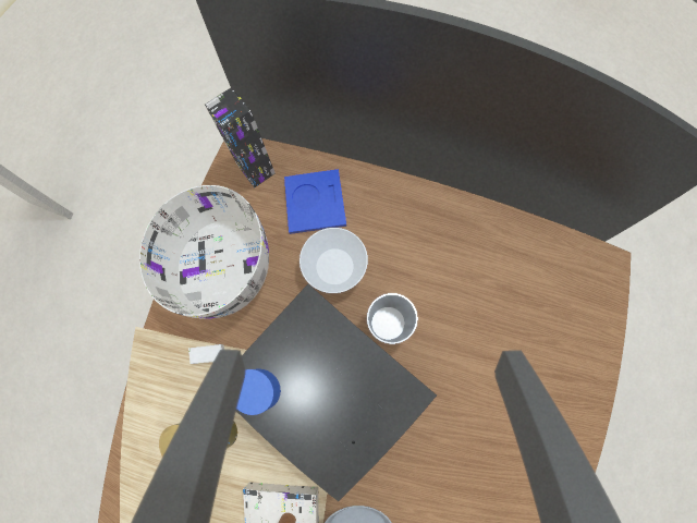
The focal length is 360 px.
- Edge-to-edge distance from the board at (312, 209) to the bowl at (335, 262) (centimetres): 2.6 cm
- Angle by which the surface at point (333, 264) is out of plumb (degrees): 90°
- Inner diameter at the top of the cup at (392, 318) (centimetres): 5.8 cm
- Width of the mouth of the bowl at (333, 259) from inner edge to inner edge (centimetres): 8.7 cm
